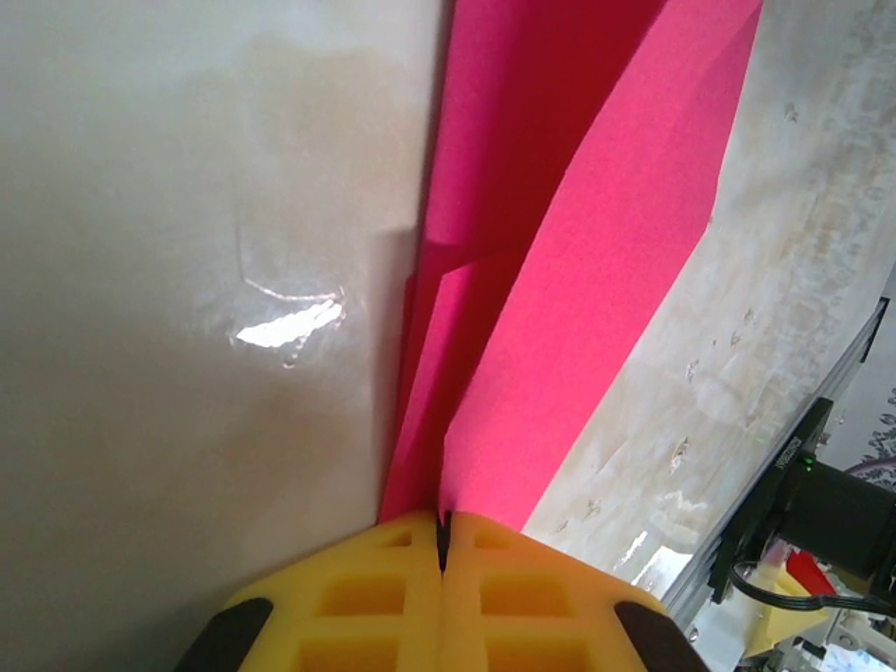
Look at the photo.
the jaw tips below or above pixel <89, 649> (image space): above
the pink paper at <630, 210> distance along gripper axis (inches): 1.3
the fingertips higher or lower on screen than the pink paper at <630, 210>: lower
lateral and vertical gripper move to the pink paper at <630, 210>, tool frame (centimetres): right 3.5, up 4.9
